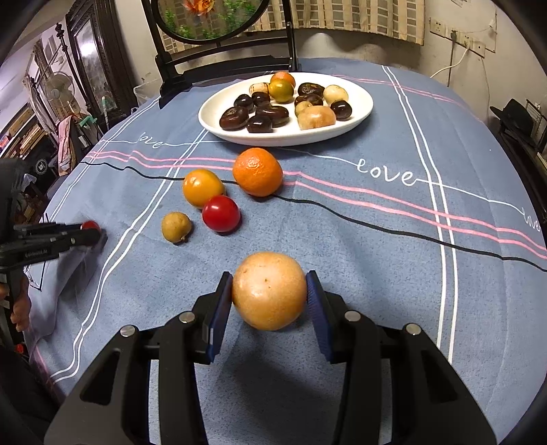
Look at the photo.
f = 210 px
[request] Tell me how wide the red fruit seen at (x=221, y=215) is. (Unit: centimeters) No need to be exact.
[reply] roughly 3cm
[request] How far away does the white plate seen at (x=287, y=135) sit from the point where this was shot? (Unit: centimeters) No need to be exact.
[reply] roughly 19cm
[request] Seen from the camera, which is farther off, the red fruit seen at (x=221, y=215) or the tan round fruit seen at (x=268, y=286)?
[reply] the red fruit
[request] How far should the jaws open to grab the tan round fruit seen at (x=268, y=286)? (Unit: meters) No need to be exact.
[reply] roughly 0.04m
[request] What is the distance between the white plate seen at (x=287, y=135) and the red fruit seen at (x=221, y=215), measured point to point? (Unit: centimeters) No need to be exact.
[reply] roughly 10cm
